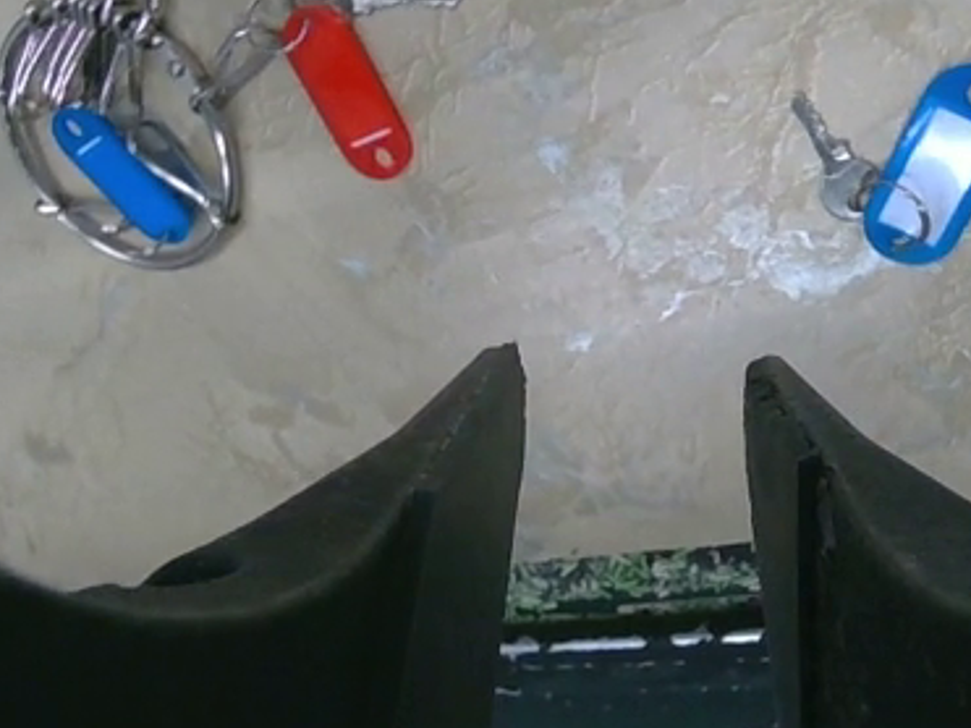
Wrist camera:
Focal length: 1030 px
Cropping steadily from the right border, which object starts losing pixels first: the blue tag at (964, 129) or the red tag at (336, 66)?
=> the blue tag
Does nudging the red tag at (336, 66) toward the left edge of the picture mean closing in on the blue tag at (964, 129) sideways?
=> no
